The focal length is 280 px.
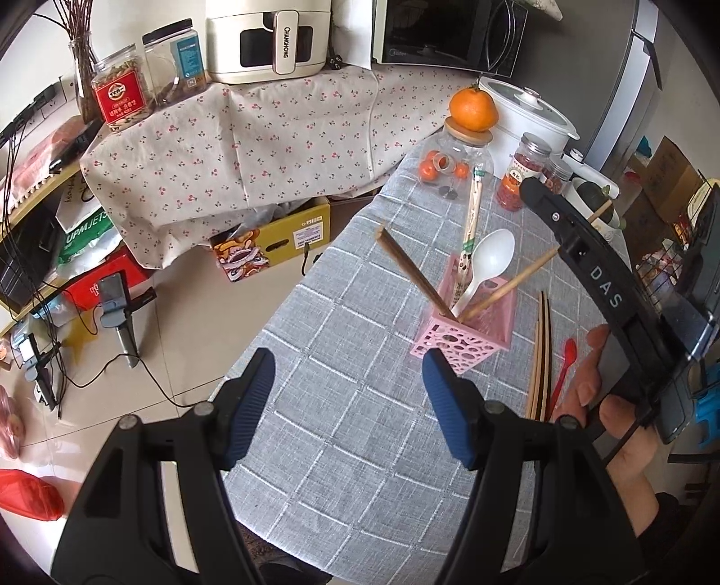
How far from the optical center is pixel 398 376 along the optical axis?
0.934ft

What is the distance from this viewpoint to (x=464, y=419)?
72 mm

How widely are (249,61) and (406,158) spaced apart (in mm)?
361

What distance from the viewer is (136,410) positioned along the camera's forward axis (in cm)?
44.5

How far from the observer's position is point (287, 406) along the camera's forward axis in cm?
26.2

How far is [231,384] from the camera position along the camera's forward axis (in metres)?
0.086

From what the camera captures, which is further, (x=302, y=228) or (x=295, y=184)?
(x=302, y=228)

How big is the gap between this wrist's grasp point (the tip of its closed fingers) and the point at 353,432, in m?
0.167

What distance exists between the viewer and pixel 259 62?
342 mm

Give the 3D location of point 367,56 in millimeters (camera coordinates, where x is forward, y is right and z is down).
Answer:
(392, 38, -427)

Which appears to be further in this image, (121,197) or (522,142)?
(121,197)

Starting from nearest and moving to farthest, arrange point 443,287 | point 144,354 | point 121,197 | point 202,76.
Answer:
point 443,287 < point 202,76 < point 121,197 < point 144,354

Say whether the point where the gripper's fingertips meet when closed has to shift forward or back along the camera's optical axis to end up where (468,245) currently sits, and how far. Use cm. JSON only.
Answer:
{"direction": "forward", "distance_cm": 10.3}

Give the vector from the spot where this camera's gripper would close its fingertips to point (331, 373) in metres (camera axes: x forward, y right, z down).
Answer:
(0.153, -0.017, 0.061)

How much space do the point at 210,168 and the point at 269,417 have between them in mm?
434

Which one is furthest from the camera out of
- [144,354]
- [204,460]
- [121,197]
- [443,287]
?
[144,354]

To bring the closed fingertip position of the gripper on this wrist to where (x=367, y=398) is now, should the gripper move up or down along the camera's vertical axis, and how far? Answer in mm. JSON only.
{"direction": "down", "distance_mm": 85}

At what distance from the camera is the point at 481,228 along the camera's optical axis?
412 millimetres

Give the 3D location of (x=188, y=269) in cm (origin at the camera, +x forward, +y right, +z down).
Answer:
(64.7, -42.2, -3.6)

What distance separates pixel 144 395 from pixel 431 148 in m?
0.772

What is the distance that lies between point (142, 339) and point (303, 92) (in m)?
0.659

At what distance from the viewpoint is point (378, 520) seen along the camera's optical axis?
199 millimetres

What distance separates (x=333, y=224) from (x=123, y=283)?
1.757 feet

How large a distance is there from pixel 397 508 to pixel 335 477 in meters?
0.074

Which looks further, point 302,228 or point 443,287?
point 302,228

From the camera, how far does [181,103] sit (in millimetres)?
329

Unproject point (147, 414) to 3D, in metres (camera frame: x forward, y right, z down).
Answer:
(0.445, -0.445, 0.292)
